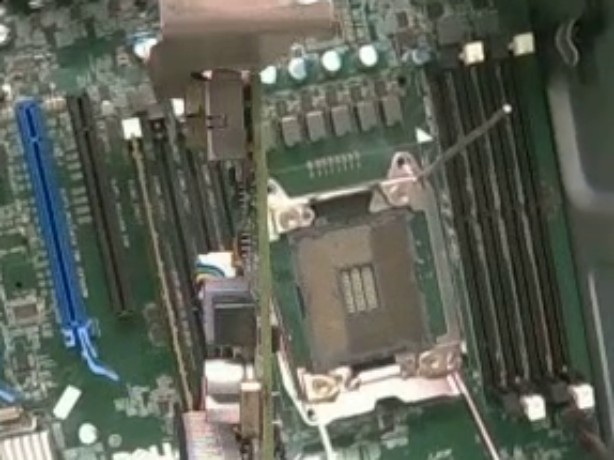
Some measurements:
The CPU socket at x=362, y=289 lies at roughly 352mm from the camera.
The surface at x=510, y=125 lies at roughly 361mm from the camera.
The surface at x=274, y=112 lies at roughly 343mm from the camera.
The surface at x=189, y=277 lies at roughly 337mm from the camera.
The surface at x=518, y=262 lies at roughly 364mm from the camera.
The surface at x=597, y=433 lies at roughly 367mm from the camera.
